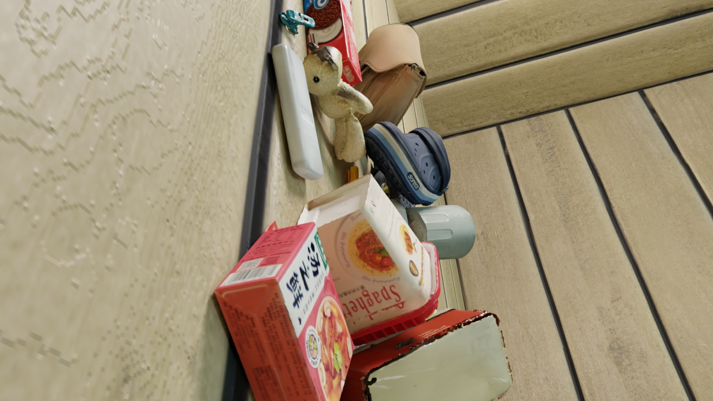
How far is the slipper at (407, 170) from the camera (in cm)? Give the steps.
Edges: (367, 154), (447, 154)
True span across the view ≈ 14.8 cm
Span in the image = 447 - 367 = 80 px
Focal length ≈ 510 px
Distance = focal length * true span / span in the image = 510 * 14.8 / 80 = 94.3 cm
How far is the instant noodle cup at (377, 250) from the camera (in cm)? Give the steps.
Edges: (343, 184), (409, 328)
True span across the view ≈ 15.1 cm
Span in the image = sqrt((409 - 343)^2 + (328 - 184)^2) = 158 px
Distance = focal length * true span / span in the image = 510 * 15.1 / 158 = 48.7 cm
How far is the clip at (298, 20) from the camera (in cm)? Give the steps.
Edges: (281, 21), (314, 21)
True span across the view ≈ 3.9 cm
Span in the image = 314 - 281 = 33 px
Distance = focal length * true span / span in the image = 510 * 3.9 / 33 = 60.3 cm
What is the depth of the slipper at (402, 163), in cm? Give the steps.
Edges: (367, 155), (447, 155)
True span across the view ≈ 11.7 cm
Span in the image = 447 - 367 = 80 px
Distance = focal length * true span / span in the image = 510 * 11.7 / 80 = 74.6 cm
